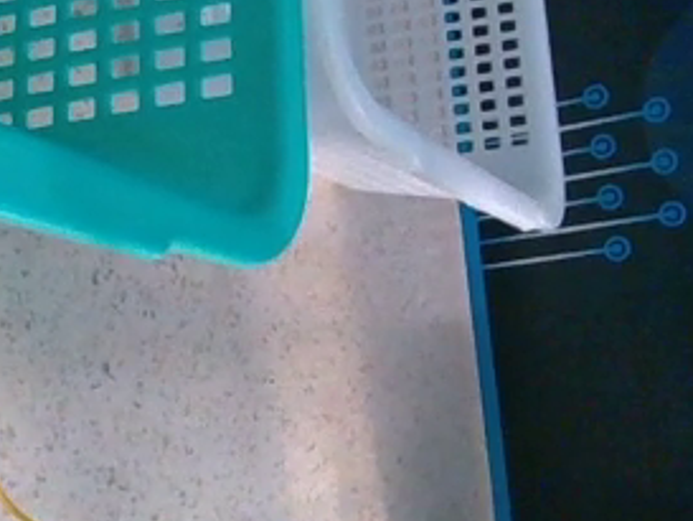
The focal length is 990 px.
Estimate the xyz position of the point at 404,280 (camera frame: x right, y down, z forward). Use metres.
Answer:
(0.033, 0.012, 0.594)

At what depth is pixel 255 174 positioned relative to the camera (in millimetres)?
250

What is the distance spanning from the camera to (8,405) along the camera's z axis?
0.29 metres

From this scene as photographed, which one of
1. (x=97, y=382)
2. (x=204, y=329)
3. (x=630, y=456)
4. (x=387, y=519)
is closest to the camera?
(x=97, y=382)

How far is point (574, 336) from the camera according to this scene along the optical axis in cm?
72.5

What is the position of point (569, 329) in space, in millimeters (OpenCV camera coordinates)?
(157, 48, 726)

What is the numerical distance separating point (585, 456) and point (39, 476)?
19.45 inches

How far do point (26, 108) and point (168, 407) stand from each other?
5.43 inches

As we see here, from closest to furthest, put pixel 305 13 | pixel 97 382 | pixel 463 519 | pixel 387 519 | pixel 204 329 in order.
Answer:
pixel 305 13, pixel 97 382, pixel 204 329, pixel 387 519, pixel 463 519

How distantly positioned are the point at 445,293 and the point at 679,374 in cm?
17.3

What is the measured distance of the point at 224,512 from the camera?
39.3 centimetres

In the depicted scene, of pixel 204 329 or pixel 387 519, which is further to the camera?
pixel 387 519

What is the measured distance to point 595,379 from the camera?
717 millimetres

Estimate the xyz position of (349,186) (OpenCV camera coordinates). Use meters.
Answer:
(0.000, -0.040, 0.540)

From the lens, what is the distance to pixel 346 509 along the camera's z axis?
48.6 cm

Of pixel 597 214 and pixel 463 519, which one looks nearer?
pixel 463 519

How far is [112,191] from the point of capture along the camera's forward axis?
18.8 cm

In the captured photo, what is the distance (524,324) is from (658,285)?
0.10 m

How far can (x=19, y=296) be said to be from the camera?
30.5 centimetres

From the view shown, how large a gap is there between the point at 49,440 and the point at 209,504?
92 millimetres

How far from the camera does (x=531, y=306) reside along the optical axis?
0.74 m

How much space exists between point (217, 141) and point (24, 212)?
3.76 inches

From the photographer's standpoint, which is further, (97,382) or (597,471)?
(597,471)
